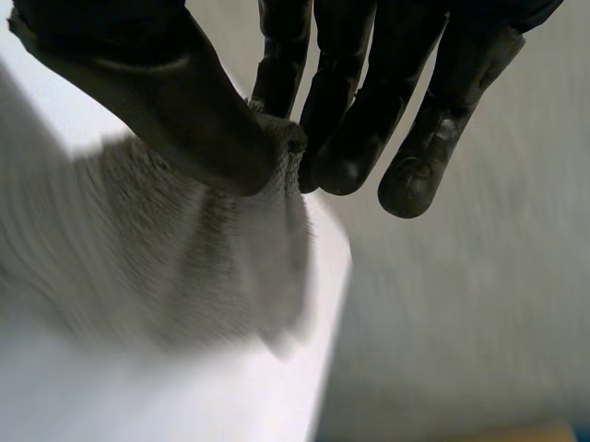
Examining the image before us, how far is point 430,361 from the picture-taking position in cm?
76.5

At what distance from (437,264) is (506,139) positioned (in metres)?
0.244

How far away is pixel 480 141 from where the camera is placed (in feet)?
1.825

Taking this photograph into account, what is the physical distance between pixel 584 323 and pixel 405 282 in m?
0.315

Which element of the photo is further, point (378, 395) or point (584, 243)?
point (378, 395)

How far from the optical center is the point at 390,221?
0.652 m

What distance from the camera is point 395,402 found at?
848mm

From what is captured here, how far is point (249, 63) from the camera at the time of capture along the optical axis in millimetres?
595

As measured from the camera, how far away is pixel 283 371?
0.354 meters

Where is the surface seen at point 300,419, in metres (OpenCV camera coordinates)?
(0.008, 0.194, 0.348)

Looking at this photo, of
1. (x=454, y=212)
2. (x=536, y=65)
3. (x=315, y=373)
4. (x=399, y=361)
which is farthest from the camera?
(x=399, y=361)

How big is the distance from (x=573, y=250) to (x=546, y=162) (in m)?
0.164

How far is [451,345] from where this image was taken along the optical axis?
734mm

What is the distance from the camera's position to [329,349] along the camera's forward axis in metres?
0.442

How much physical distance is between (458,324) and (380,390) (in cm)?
26.6

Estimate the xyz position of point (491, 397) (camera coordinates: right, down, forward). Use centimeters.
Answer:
(42.6, 38.3, 76.6)

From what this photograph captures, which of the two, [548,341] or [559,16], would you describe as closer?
[559,16]

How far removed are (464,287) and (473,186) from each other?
20.0 centimetres

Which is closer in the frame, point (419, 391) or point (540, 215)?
point (540, 215)

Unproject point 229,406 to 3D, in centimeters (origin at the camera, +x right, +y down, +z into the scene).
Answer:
(-5.0, 15.0, 28.8)

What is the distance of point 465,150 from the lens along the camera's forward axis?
56.7 cm

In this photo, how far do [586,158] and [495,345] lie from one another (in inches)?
15.14

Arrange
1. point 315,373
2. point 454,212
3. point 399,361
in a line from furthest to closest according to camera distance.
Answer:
point 399,361
point 454,212
point 315,373
